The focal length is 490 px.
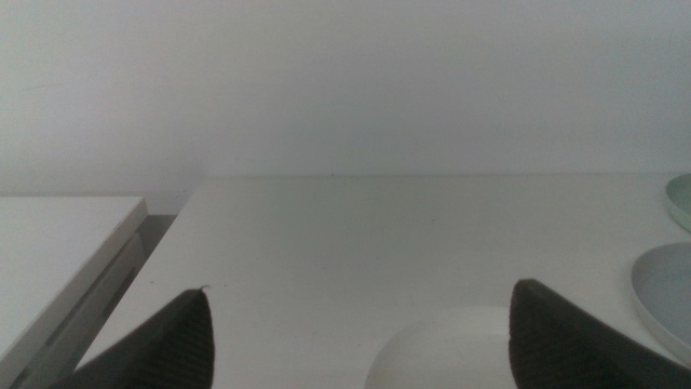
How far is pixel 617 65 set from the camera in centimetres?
57.5

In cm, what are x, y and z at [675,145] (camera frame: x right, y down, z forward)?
(41.7, -6.2, 62.0)

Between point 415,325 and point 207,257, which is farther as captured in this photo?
point 207,257

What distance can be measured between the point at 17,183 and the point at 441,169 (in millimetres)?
568

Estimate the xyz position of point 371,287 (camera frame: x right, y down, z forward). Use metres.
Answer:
(0.024, 0.083, 0.435)

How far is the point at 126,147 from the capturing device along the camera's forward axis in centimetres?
63.7

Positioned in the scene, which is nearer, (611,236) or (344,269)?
(344,269)

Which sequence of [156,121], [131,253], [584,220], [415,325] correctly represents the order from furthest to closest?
[156,121], [131,253], [584,220], [415,325]

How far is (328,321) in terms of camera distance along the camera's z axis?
396mm

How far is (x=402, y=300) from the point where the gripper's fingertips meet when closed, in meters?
0.31

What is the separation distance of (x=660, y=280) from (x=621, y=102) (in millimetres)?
255

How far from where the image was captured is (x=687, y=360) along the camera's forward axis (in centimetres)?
34.1

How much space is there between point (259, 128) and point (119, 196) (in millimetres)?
223

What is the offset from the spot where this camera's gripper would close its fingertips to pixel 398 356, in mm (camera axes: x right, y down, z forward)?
(35, 87, 238)

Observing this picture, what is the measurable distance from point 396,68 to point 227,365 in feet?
1.26

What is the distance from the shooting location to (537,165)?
636 millimetres

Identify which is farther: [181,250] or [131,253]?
[131,253]

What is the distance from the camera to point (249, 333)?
1.267 feet

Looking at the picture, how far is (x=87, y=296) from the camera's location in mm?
488

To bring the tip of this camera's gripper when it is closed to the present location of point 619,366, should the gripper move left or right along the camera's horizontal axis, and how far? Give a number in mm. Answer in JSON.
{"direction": "right", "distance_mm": 40}

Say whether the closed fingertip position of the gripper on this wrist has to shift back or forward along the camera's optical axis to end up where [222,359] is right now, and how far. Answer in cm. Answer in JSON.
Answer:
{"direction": "forward", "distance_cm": 24.3}

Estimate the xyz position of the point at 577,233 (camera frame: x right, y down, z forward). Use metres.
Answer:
(0.241, 0.041, 0.511)

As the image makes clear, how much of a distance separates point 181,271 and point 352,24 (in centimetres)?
32.7

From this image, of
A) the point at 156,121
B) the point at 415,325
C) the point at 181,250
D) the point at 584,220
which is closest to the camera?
the point at 415,325

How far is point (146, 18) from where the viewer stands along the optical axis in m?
0.56

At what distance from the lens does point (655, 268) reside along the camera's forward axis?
44.9cm

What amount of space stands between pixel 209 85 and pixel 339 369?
39.0 centimetres
